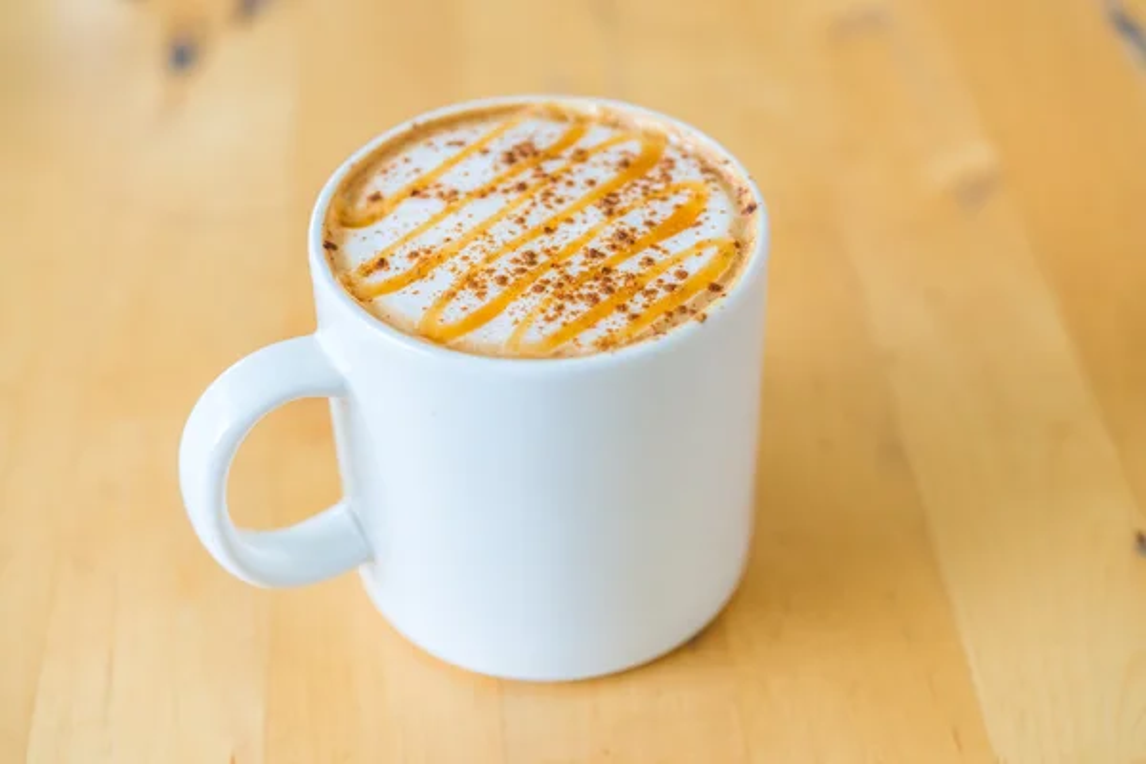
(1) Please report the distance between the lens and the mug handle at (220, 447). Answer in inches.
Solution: The mug handle at (220, 447) sits about 16.0 in away.
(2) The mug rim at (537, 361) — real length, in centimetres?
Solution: I make the mug rim at (537, 361) about 8.5 cm.
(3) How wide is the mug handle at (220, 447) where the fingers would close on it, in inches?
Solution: About 1.2 in.
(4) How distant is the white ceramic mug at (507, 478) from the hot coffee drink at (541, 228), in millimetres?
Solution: They're about 52 mm apart.
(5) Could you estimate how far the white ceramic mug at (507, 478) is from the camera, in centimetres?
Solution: Roughly 40.5 cm from the viewpoint.
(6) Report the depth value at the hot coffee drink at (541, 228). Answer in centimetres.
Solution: 42.7 cm from the camera.
